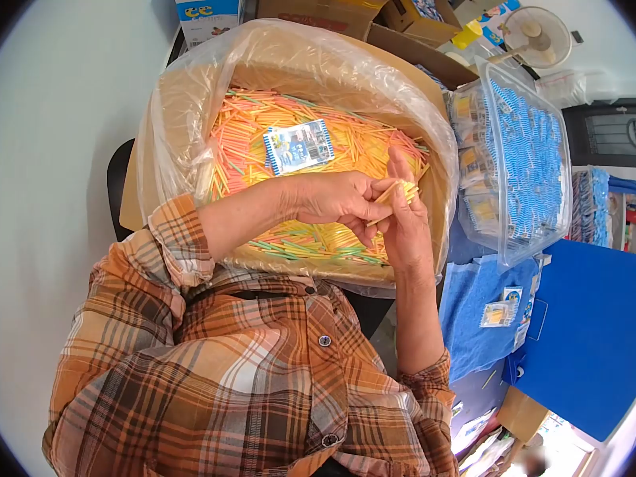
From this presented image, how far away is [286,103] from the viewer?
35.0 cm

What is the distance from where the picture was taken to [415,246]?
27.6cm

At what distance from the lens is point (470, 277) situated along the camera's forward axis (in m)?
0.43

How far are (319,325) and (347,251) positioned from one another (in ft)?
0.59

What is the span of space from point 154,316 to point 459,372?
0.68 m

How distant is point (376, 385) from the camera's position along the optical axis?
22.1 centimetres

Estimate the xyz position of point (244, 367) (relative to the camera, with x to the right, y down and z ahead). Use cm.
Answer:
(-5.8, 10.1, 16.7)

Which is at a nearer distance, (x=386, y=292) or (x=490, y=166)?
(x=490, y=166)

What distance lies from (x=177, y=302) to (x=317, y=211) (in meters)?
0.17

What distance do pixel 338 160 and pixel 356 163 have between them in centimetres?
3.7

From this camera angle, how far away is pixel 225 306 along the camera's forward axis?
210 millimetres

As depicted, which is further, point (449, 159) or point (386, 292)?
point (386, 292)

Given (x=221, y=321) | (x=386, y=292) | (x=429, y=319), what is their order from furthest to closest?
1. (x=386, y=292)
2. (x=429, y=319)
3. (x=221, y=321)

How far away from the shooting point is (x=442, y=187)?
37.0 cm

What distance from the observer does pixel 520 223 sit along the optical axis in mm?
330

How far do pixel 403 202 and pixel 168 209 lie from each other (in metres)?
0.26

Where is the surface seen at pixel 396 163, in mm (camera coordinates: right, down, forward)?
(105, -102, 307)

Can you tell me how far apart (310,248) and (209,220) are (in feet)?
0.58

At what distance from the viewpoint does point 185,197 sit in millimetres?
226

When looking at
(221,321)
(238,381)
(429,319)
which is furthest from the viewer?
(429,319)

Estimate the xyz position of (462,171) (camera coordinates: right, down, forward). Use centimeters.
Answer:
(26.0, -12.3, 37.6)

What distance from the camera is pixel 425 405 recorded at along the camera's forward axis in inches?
9.50
